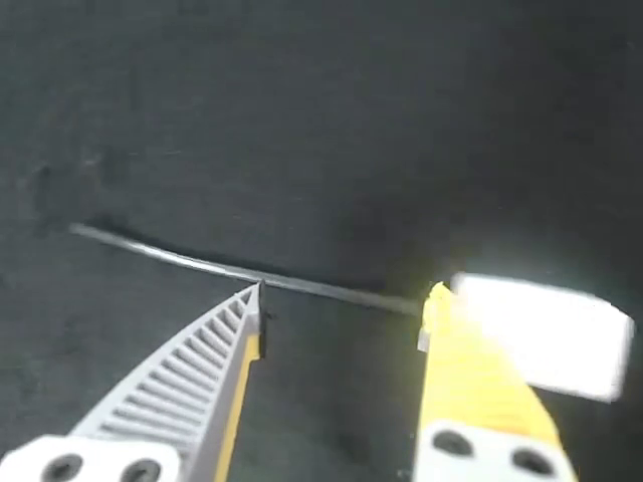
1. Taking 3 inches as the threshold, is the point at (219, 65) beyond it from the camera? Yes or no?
yes
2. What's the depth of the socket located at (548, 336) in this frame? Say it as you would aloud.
six inches
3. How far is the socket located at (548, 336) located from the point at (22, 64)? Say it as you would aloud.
eight inches
